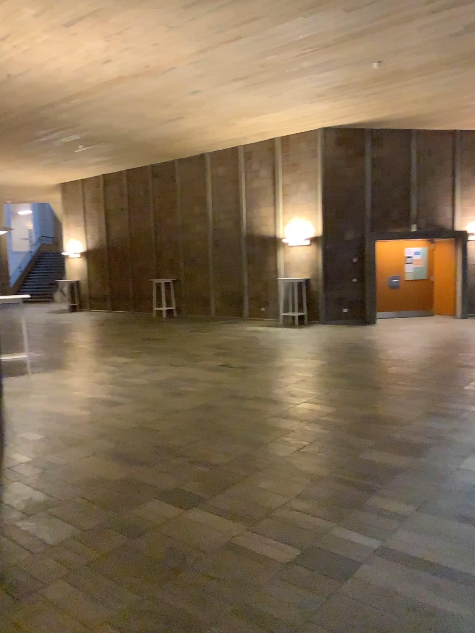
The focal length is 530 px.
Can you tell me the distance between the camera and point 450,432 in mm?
4684

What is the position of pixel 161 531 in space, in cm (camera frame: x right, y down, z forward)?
(-44, 129, 306)

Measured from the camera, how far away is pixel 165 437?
4.68 m

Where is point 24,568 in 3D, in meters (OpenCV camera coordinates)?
(-1.10, 1.34, 2.73)

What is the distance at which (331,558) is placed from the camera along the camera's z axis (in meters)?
2.75

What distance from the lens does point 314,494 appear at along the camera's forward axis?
3521 mm

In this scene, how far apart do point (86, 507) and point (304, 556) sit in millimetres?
1467

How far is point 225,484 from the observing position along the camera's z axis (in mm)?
3699

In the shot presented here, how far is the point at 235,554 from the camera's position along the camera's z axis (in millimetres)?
2814

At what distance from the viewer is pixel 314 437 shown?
4.63 metres

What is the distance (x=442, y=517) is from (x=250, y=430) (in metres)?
2.01

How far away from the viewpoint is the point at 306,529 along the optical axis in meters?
3.06

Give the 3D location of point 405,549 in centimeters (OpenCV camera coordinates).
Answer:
(91, 129, 284)

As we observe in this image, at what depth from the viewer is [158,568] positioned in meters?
2.70
